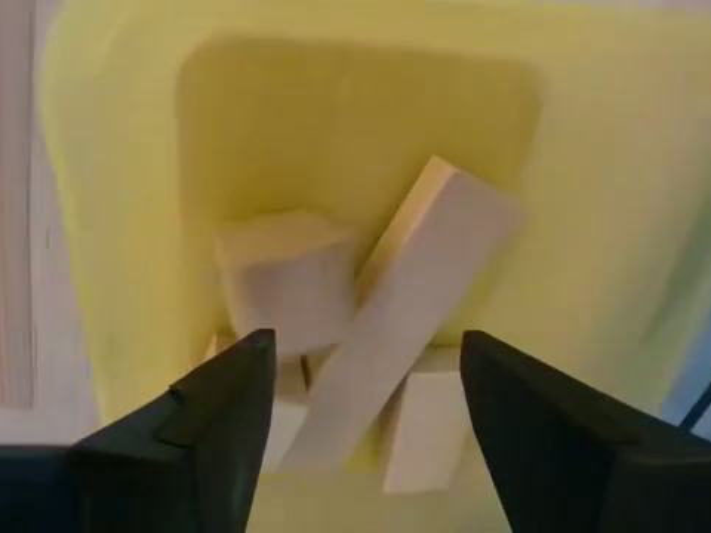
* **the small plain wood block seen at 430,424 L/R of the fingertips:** Right
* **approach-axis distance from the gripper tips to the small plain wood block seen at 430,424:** 4.9 cm
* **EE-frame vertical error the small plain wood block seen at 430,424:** Down 5.7 cm
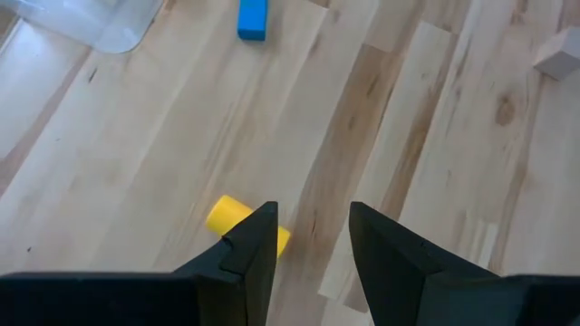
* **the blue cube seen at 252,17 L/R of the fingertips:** Left
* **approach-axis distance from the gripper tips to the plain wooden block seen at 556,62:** 19.9 cm
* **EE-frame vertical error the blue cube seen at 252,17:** Up 9.1 cm
